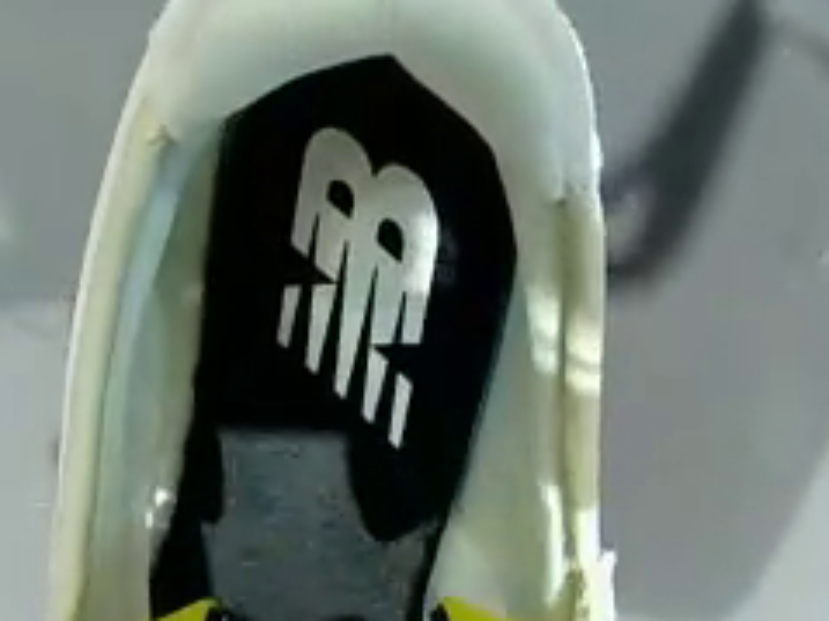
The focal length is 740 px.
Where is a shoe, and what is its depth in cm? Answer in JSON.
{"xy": [338, 313], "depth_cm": 14.4}
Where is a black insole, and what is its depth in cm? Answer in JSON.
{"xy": [362, 220], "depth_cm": 14.0}
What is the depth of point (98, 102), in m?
0.173
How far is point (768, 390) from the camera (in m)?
0.198
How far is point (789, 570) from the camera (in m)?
0.212
